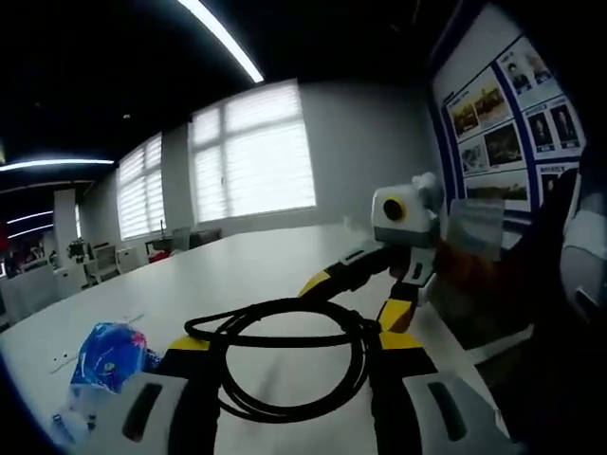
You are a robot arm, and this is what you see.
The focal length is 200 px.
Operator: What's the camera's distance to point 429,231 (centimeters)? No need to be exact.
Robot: About 18 centimeters.
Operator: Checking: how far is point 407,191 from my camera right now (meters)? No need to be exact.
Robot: Roughly 0.18 meters.
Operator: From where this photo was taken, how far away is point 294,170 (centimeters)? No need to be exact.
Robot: Point 294,170 sits about 229 centimeters away.
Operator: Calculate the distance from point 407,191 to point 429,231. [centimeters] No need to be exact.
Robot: ~5 centimeters
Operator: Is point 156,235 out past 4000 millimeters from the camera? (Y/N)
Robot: N
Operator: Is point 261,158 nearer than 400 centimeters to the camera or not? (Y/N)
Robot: Y
